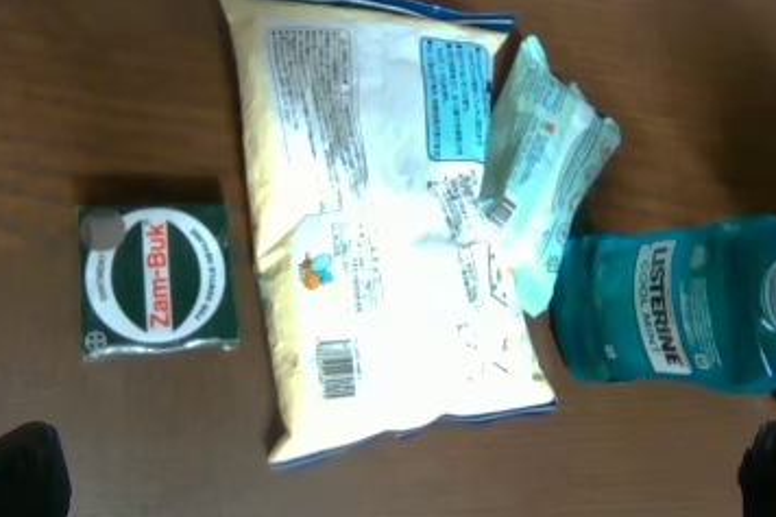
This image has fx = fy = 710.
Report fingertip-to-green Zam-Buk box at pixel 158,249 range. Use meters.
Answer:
0.222m
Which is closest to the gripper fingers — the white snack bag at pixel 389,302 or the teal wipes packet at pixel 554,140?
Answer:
the white snack bag
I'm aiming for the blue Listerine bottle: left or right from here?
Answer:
right
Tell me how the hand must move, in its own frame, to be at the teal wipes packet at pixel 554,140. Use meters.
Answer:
0.079m to the right / 0.053m down / 0.270m forward
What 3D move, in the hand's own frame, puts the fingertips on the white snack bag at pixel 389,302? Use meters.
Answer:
0.004m to the left / 0.097m down / 0.188m forward
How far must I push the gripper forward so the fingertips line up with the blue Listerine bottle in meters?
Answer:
0.173m
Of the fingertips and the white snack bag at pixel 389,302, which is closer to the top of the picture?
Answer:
the white snack bag at pixel 389,302
